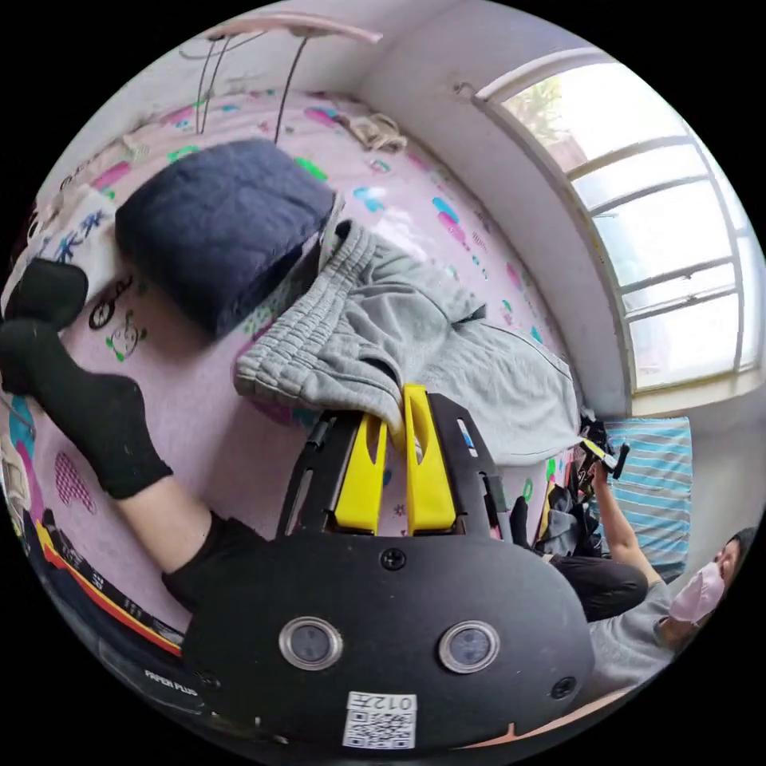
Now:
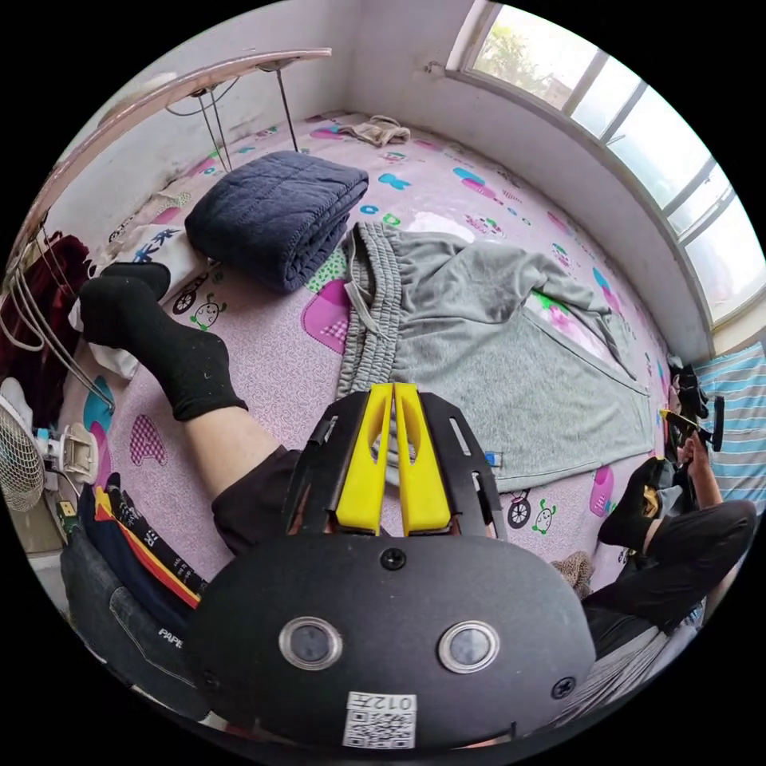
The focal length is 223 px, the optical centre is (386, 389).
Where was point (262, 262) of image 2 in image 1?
[192, 304]
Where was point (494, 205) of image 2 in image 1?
[460, 250]
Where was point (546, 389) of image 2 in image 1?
hidden
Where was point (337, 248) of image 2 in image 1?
[285, 281]
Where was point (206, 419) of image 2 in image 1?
[136, 499]
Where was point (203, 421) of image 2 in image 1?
[134, 502]
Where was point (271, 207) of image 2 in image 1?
[216, 228]
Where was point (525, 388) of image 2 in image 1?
hidden
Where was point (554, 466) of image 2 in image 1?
hidden
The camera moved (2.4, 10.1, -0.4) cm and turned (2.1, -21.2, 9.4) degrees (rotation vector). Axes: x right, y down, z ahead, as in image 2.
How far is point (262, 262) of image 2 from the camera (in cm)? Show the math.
In image 1: (192, 304)
Lens distortion: too large to triangulate
Estimated depth ≈ 21.3 cm
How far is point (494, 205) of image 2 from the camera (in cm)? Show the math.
In image 1: (460, 250)
Lens distortion: too large to triangulate
Estimated depth ≈ 46.7 cm
